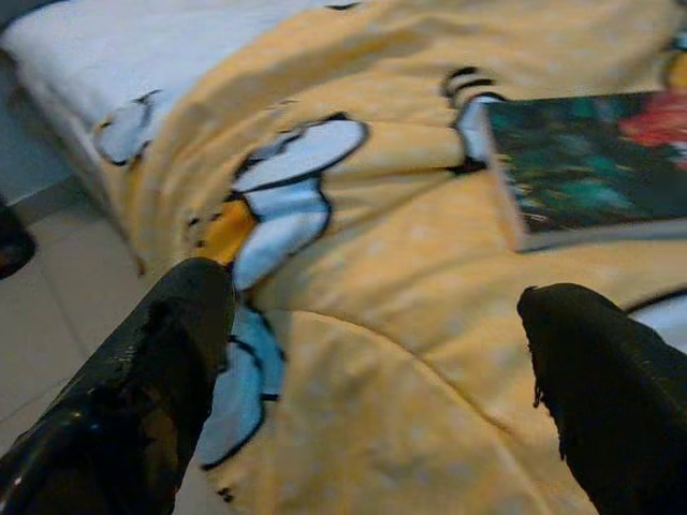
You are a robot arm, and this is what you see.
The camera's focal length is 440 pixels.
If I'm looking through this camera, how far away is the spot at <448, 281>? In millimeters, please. About 244 mm
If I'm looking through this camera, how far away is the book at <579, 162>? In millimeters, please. About 273 mm
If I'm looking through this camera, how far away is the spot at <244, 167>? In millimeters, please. About 343 mm
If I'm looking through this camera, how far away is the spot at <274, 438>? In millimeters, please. About 301 mm
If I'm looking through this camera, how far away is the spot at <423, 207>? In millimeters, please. About 285 mm
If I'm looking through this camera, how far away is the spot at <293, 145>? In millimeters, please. About 324 mm
